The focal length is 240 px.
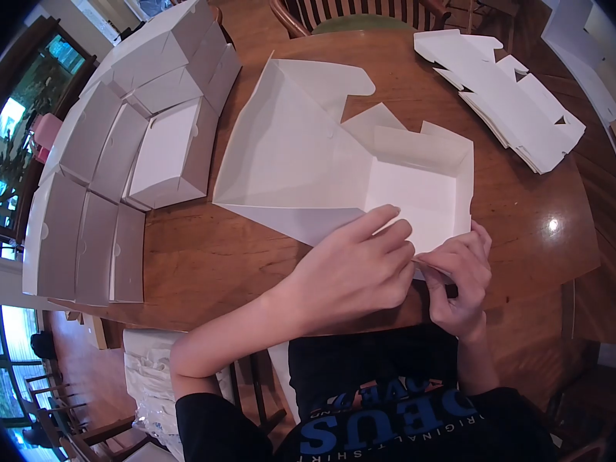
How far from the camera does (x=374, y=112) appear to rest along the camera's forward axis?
23.9cm

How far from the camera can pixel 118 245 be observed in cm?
29.0

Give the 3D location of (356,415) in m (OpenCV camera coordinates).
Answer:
(0.059, 0.235, 0.232)

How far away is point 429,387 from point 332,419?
0.498 feet

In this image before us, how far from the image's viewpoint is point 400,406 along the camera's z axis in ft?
0.744

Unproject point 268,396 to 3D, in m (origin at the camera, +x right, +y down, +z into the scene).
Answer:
(-0.191, 0.751, 0.886)

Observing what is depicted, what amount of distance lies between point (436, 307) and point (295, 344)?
369 millimetres

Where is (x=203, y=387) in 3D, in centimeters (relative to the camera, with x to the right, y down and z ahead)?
(-13.1, 19.0, 22.4)

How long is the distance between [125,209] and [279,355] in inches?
18.18

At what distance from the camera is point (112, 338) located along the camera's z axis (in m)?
1.009

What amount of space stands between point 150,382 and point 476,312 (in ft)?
2.563

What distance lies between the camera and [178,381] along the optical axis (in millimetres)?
225

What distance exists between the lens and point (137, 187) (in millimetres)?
299

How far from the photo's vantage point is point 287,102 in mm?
206

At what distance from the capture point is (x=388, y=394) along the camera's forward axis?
10.92 inches

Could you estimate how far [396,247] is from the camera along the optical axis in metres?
0.165
